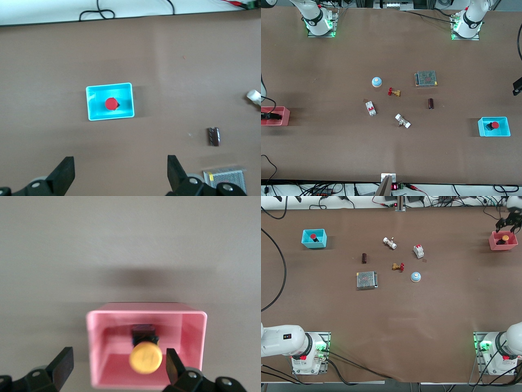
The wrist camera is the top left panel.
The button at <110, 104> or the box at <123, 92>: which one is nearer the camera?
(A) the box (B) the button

B

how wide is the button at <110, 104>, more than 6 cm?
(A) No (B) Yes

A

